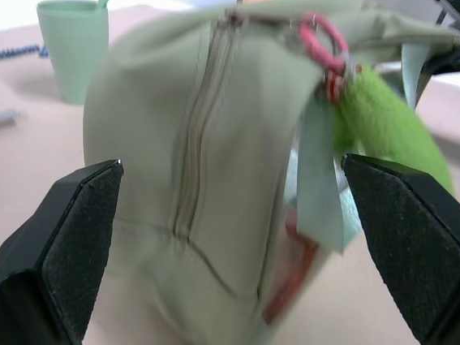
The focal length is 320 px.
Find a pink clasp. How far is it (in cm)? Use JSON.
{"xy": [332, 62], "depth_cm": 10.5}
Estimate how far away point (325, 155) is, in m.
0.108
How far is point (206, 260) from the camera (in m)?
0.131
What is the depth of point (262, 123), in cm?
9.9
